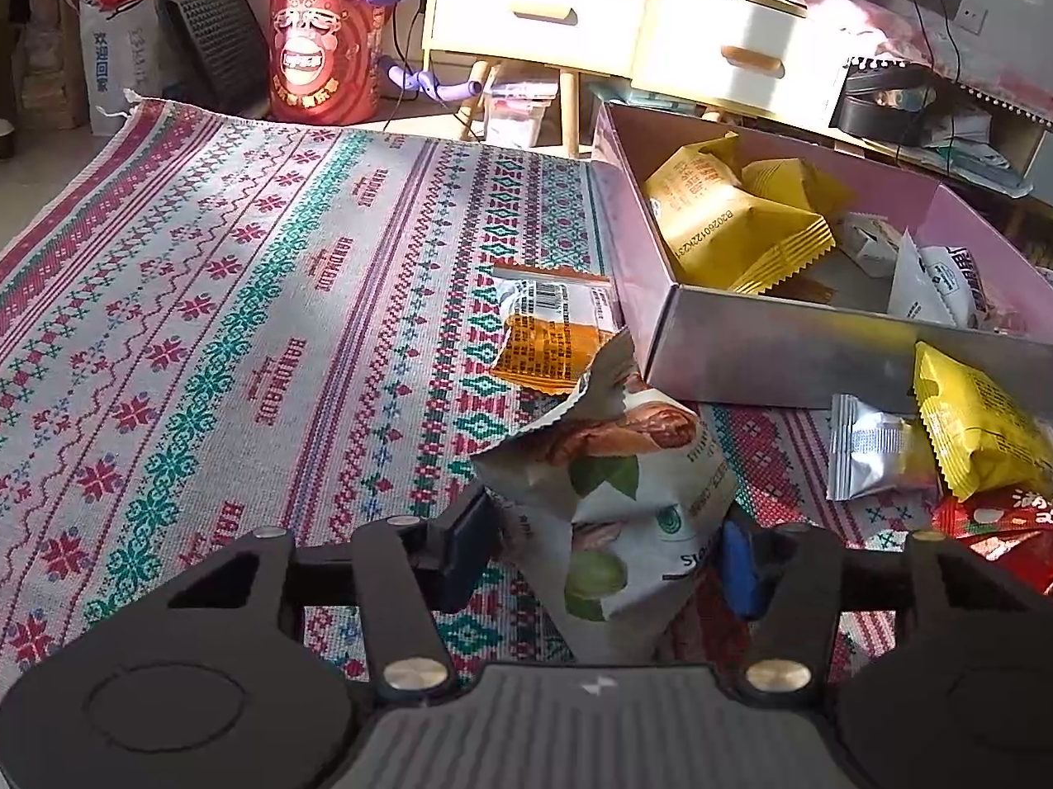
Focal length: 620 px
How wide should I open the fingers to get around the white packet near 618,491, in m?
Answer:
Measured across, the white packet near 618,491 comes to 0.050 metres.
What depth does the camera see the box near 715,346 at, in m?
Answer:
The picture puts the box near 715,346 at a depth of 0.200 metres.
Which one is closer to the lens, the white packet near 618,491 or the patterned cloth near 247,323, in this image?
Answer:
Of the patterned cloth near 247,323 and the white packet near 618,491, the one nearer the lens is the white packet.
